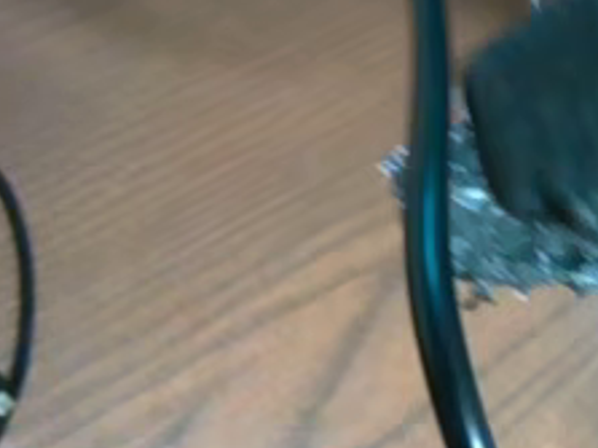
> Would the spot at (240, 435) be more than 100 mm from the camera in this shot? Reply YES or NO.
YES.
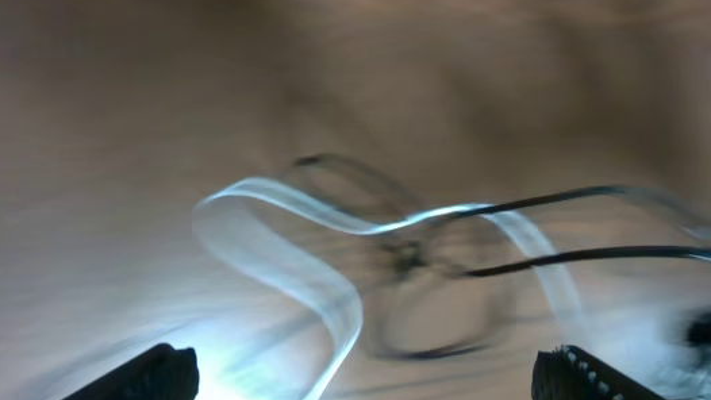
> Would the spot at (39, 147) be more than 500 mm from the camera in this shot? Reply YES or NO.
NO.
